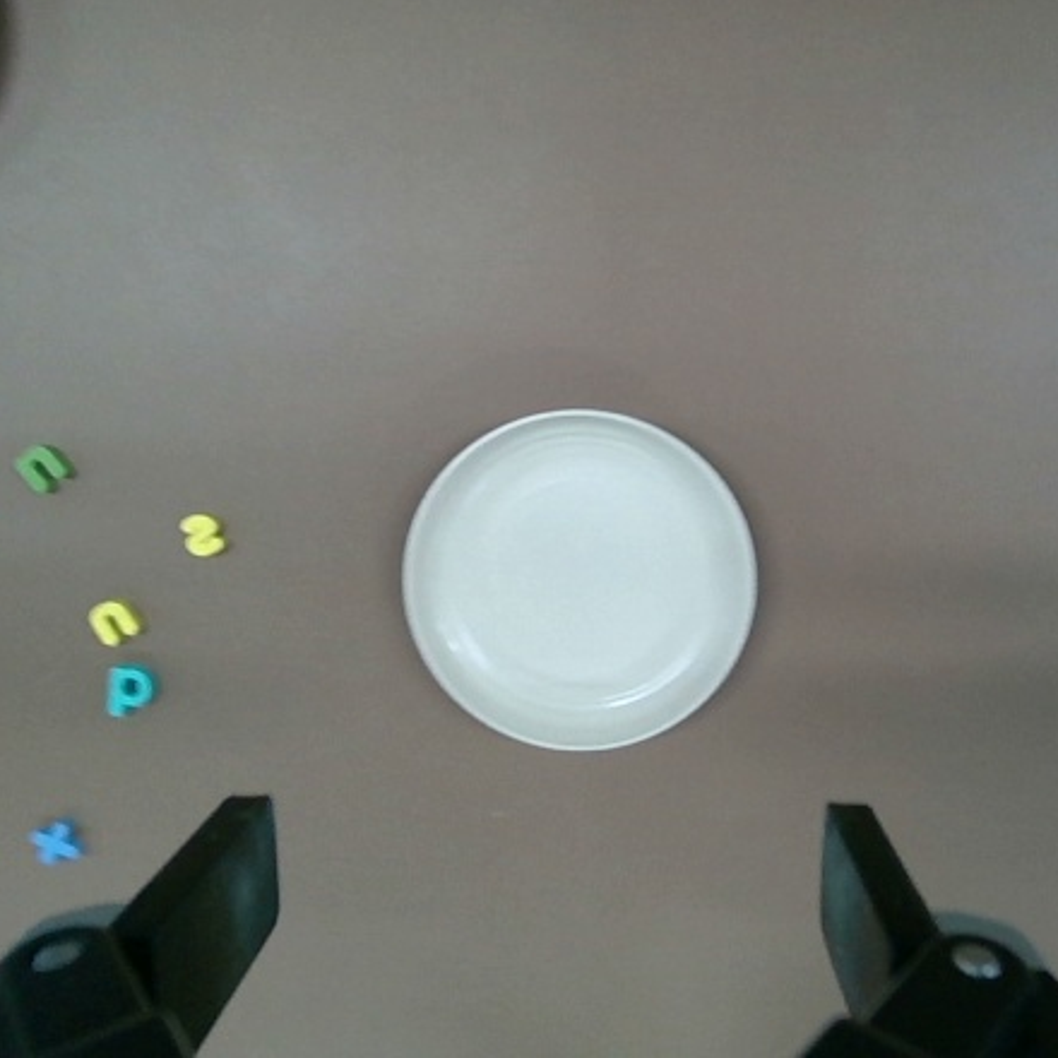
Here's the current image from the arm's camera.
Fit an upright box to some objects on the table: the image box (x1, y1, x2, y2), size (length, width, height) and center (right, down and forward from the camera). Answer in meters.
white plate: [404, 411, 757, 750], [0.198, 0.196, 0.018], [0.030, 0.031, 0.547] m

